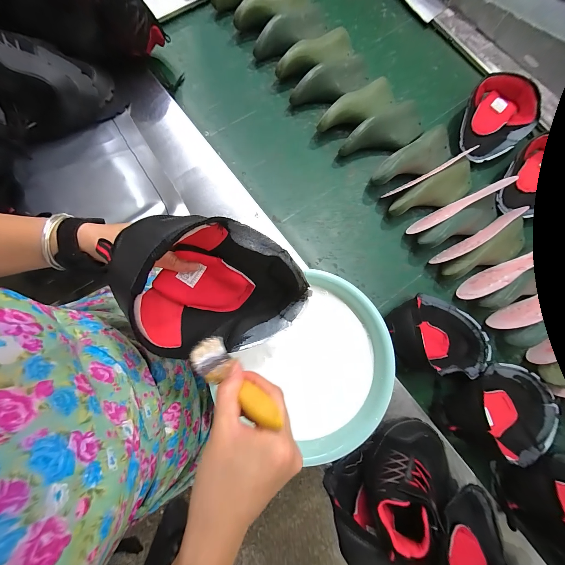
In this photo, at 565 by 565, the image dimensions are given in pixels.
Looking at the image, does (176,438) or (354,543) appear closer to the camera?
(176,438)

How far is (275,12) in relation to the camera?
678 millimetres

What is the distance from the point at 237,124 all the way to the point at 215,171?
0.591ft

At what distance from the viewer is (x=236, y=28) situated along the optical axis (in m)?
0.71

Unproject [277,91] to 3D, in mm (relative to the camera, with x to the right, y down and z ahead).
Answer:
(-13, -536, 705)

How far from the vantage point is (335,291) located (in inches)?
18.47

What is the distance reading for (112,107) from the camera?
60.9 centimetres

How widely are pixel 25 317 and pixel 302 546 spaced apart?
4.637ft

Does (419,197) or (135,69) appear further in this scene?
(135,69)

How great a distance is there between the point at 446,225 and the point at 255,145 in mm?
507

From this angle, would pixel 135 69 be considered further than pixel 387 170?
Yes

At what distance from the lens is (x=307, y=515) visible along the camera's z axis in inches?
42.80

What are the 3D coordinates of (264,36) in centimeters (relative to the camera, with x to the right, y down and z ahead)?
(-4.8, -66.7, 68.0)

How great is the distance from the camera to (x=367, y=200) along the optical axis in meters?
0.65

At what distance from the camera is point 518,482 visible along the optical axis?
496mm

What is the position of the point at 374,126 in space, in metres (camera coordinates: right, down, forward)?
(0.223, -0.379, 0.609)

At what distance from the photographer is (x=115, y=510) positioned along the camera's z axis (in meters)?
0.18

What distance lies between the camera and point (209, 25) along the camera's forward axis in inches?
28.30

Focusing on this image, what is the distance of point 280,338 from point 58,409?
1.041ft

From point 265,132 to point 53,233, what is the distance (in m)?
0.58

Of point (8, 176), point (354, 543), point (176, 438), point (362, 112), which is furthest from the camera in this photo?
point (362, 112)

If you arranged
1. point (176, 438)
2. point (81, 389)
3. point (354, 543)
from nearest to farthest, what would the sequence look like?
point (81, 389) → point (176, 438) → point (354, 543)

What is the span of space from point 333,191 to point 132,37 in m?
0.63
